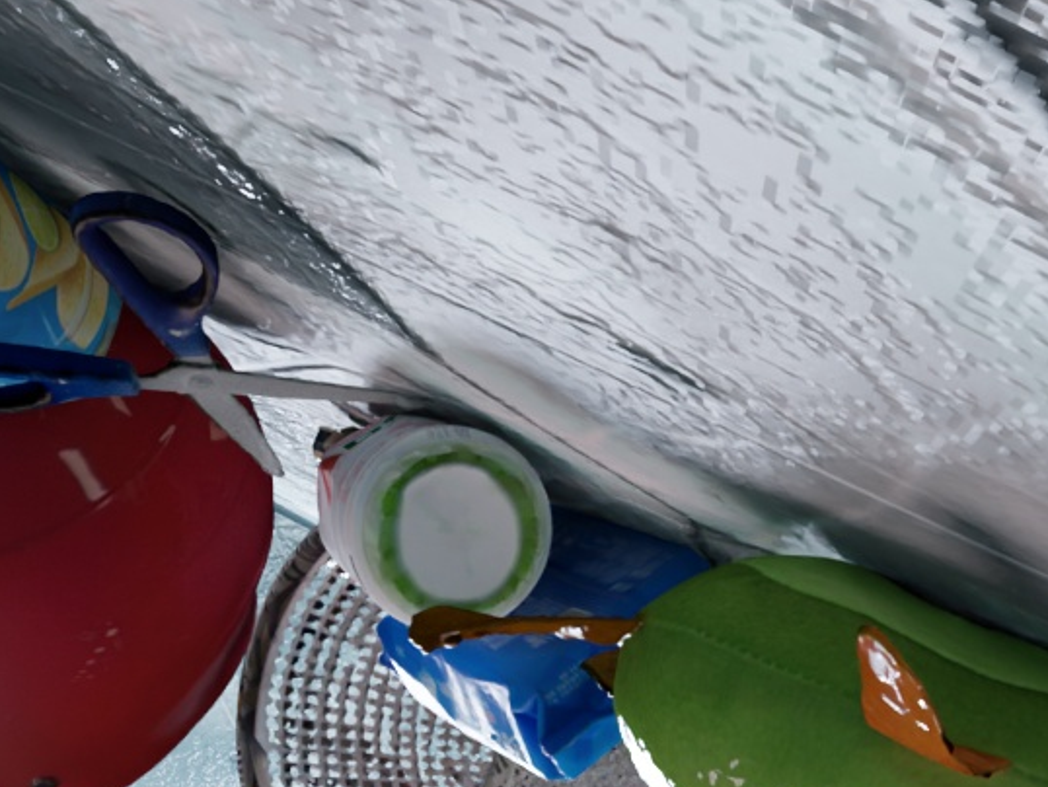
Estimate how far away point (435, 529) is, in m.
0.627
